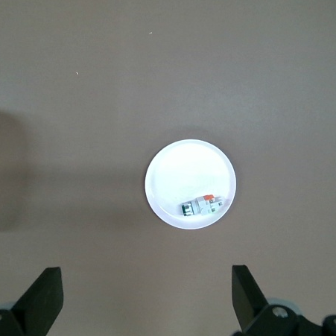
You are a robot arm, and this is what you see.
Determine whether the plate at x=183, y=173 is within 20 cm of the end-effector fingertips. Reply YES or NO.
NO
